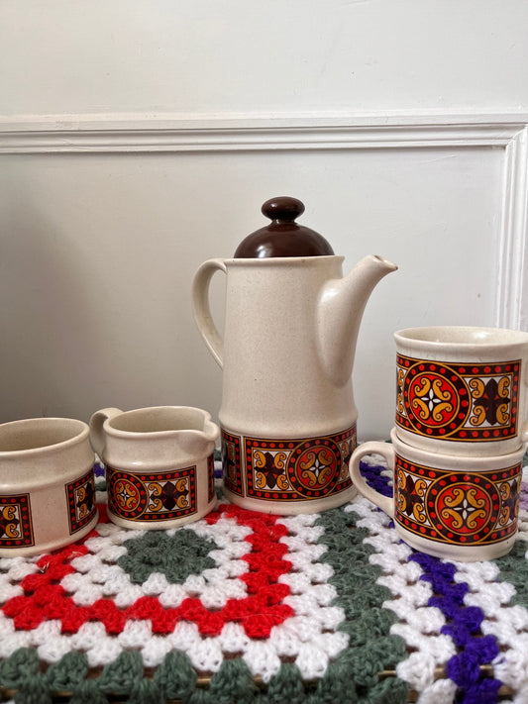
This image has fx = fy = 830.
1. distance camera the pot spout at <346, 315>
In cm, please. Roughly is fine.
The distance between the lens and the pot spout at <346, 315> is 59cm.
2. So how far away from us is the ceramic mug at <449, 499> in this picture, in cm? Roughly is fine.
From the lens, the ceramic mug at <449, 499> is about 53cm away.
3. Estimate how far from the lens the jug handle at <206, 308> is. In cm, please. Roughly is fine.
The depth of the jug handle at <206, 308> is 66cm.
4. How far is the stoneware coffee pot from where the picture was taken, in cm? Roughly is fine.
The camera depth at the stoneware coffee pot is 59cm.
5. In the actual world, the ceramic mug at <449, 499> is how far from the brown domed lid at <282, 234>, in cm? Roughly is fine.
Between the ceramic mug at <449, 499> and the brown domed lid at <282, 234>, the distance is 22cm.
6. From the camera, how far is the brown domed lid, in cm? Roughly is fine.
From the look of it, the brown domed lid is 60cm from the camera.
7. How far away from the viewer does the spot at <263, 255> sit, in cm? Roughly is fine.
The spot at <263, 255> is at a depth of 59cm.
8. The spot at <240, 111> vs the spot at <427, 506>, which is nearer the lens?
Between the spot at <427, 506> and the spot at <240, 111>, the nearer to the camera turns out to be the spot at <427, 506>.
